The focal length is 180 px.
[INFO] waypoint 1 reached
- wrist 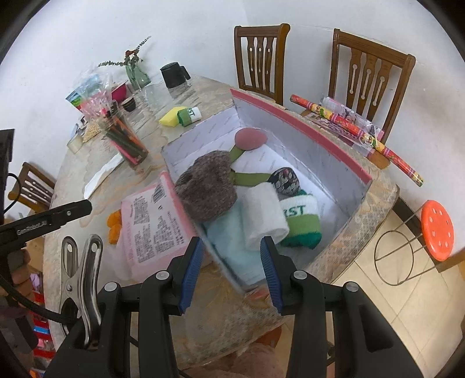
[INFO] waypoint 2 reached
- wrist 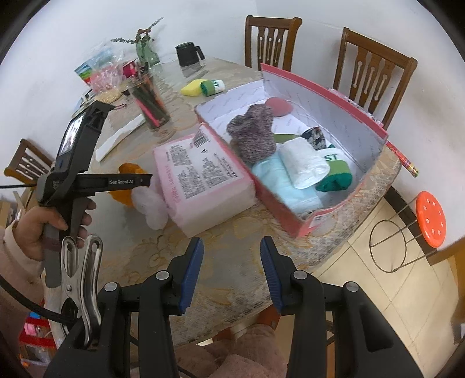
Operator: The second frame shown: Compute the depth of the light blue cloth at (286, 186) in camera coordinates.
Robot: Approximately 203mm.
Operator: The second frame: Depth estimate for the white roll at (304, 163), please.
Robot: Approximately 192mm.
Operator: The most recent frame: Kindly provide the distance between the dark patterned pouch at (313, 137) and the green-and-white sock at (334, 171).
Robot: Approximately 70mm.
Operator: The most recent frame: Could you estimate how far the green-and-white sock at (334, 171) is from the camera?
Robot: Approximately 186mm.
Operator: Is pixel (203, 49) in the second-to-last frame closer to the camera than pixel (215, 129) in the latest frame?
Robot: No.
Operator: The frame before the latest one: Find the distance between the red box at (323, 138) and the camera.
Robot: Approximately 165mm.
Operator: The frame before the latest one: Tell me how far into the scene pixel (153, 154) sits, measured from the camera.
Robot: Approximately 378mm.
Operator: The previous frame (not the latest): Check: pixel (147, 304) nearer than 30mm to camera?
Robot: No.
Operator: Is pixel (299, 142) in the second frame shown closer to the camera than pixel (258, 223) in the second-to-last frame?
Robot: No.
